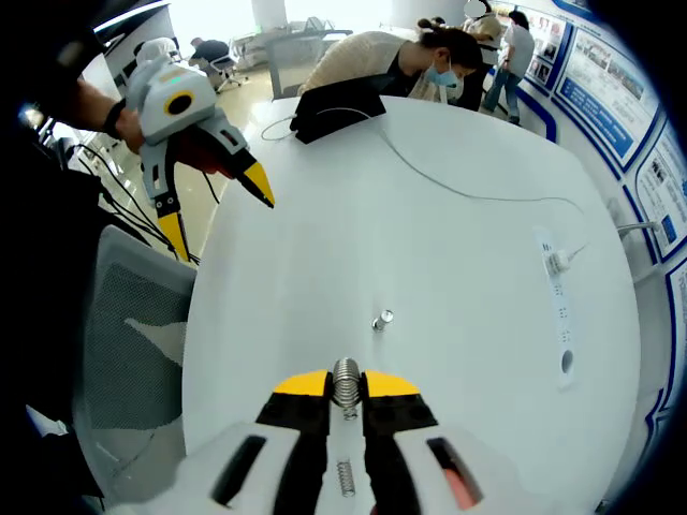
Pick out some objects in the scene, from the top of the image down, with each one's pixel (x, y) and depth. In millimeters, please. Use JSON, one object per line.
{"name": "black laptop", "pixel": [323, 111], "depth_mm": 376}
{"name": "small metal cylinder", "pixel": [384, 318], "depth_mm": 210}

